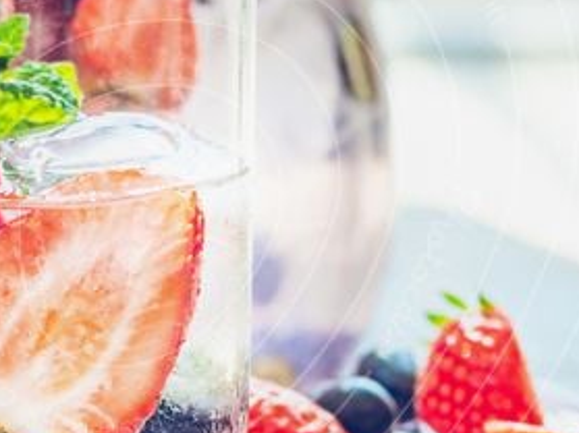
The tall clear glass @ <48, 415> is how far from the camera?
473 mm

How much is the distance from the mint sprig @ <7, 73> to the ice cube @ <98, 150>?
20 mm

